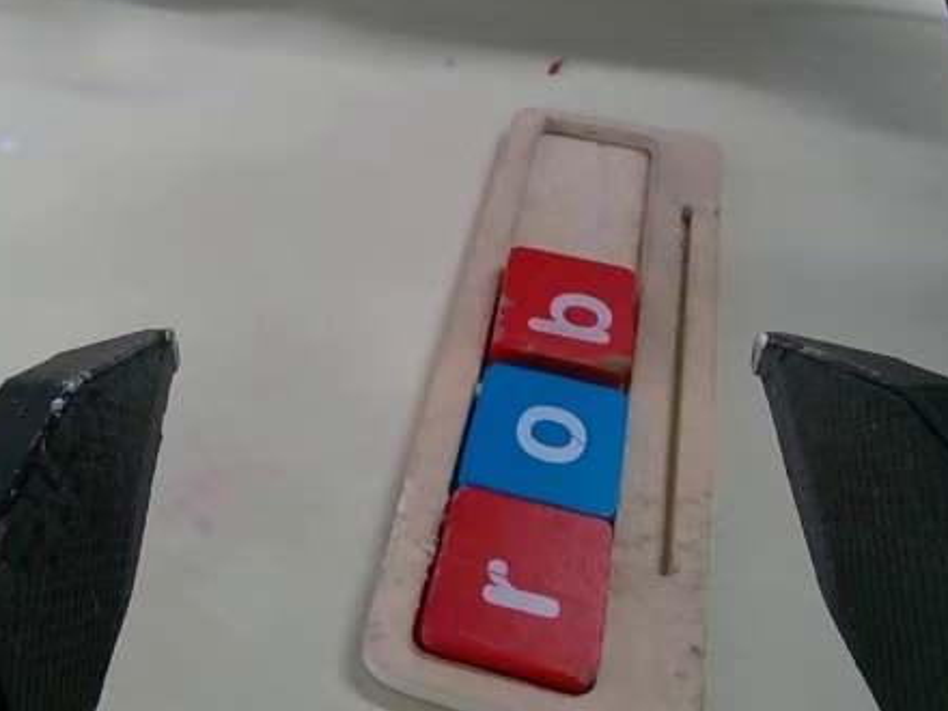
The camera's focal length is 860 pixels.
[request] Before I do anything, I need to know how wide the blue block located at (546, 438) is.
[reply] 3.0 centimetres
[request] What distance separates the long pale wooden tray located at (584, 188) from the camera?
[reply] 23.5 centimetres
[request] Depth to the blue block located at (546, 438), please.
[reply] 17.2 centimetres
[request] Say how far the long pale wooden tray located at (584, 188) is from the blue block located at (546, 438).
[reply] 8.9 centimetres
